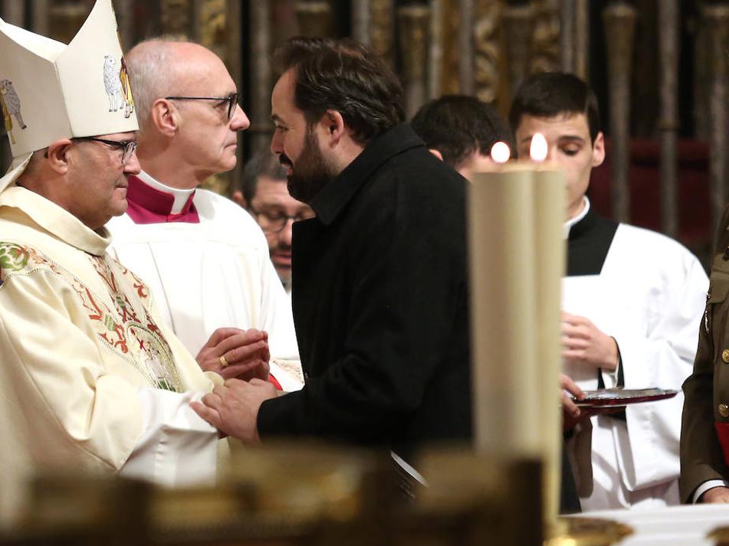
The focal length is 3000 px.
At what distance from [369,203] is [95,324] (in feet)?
2.52

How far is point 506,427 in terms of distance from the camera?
2640 millimetres

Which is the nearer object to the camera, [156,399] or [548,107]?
[156,399]

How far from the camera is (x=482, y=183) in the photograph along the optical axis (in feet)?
8.66

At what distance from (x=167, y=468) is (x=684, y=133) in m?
7.26

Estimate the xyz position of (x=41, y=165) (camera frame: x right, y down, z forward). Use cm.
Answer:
(-76, -25, 705)

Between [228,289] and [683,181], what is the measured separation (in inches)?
154

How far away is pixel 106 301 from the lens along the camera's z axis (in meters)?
6.86

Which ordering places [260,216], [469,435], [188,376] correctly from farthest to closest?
[260,216] → [188,376] → [469,435]

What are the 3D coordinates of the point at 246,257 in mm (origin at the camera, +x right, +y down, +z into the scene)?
(-369, -48, 9378)

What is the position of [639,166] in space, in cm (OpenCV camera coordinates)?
(118, -46, 1290)

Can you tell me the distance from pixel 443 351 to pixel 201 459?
2.41 ft

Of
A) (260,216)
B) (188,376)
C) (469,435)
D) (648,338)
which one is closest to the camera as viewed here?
(469,435)

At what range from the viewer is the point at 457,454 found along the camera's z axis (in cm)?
218

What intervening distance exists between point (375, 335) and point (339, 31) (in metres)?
6.70

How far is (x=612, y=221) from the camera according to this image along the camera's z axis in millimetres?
9850

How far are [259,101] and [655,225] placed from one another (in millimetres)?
1941

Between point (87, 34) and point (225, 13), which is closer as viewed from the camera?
point (87, 34)

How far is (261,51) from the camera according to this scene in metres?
12.0

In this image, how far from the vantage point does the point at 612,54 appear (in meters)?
12.0

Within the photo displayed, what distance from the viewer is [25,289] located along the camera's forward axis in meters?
6.41

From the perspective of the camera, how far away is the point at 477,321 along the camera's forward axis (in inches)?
105

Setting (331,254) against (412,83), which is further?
(412,83)
